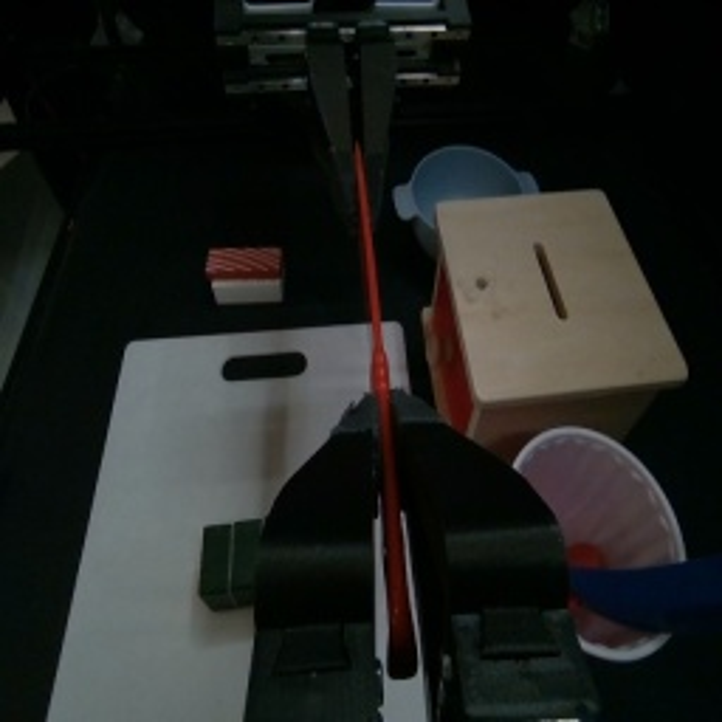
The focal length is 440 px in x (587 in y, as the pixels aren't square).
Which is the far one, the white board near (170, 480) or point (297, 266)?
point (297, 266)

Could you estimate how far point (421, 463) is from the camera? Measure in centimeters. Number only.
9.5

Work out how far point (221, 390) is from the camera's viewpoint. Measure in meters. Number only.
0.395

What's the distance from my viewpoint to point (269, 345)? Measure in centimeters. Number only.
41.7

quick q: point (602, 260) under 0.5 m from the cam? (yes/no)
Yes.

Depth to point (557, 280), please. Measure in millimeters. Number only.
301

